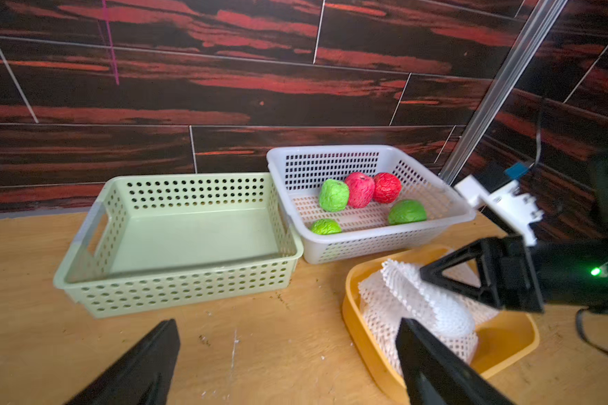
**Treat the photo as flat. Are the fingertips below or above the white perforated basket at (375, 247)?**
below

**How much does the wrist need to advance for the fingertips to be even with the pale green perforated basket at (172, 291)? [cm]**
15.6 centimeters

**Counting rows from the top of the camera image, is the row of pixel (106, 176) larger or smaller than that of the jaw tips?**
smaller

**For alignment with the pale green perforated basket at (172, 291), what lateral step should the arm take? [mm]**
142 millimeters to the left

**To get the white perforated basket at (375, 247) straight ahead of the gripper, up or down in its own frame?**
down

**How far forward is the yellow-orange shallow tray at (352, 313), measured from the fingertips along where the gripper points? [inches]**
5.7 inches

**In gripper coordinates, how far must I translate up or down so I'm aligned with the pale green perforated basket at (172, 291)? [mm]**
147 millimeters down

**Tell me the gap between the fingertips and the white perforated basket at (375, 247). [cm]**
36.5 centimeters

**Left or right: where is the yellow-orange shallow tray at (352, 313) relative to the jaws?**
right

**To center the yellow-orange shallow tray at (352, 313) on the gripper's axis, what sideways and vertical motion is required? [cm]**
8.9 centimeters to the right, then 17.2 centimeters down

